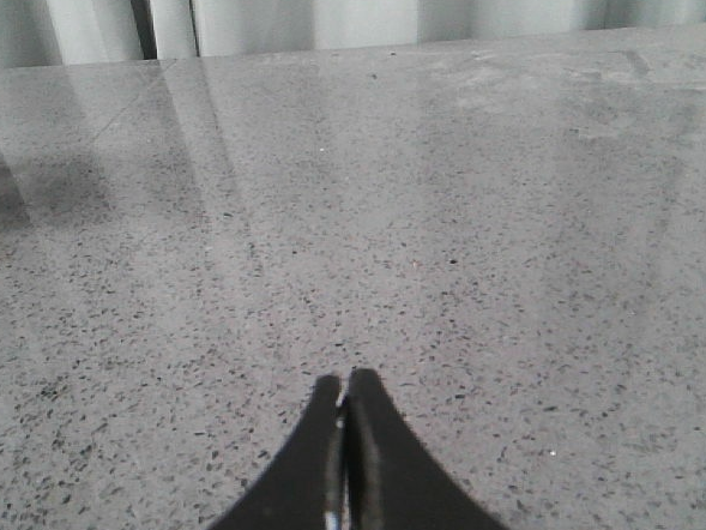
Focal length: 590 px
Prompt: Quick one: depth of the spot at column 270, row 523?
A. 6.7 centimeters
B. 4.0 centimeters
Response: A

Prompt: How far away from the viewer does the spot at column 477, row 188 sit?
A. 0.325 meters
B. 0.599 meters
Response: A

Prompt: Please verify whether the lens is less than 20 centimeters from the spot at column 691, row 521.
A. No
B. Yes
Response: B

